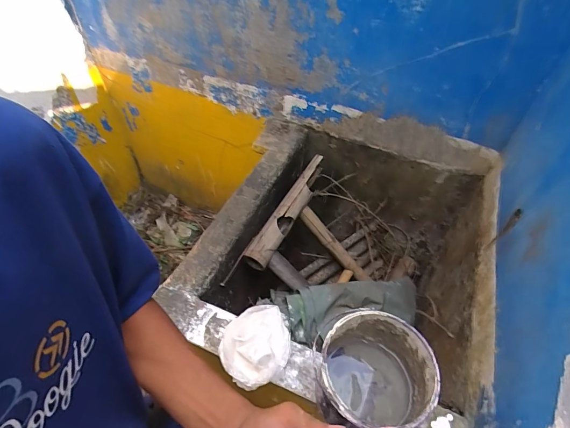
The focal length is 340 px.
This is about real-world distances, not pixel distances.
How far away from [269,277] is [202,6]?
942 mm

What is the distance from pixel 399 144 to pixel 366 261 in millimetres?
584

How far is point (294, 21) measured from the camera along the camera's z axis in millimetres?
1032

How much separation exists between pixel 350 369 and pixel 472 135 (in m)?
0.813

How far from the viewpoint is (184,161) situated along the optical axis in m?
1.782

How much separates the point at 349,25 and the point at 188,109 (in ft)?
2.605

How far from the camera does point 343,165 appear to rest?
4.512 feet

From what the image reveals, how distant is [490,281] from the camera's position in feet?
2.729

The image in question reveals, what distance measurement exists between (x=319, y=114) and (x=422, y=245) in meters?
0.768

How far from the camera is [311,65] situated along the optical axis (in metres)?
1.125

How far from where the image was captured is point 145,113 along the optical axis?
63.20 inches

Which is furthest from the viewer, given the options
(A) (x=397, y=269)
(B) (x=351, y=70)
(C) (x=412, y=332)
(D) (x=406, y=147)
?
(A) (x=397, y=269)

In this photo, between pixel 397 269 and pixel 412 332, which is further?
pixel 397 269

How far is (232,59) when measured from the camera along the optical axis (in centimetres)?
121.7

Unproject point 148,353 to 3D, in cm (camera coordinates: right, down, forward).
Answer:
(-15.2, 15.5, 38.1)

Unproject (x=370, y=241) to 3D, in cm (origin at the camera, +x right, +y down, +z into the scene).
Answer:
(38.2, 12.1, 152.4)

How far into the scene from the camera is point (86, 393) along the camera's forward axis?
30.9 centimetres

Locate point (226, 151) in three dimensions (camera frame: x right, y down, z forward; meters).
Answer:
(-0.279, -0.294, 1.619)

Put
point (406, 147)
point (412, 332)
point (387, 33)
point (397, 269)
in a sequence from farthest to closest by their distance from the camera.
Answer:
point (397, 269) > point (406, 147) > point (387, 33) > point (412, 332)

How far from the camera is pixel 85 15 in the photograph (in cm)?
131.1

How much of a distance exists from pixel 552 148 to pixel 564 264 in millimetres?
311

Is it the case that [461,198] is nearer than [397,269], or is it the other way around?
[461,198]

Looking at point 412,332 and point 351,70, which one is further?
point 351,70
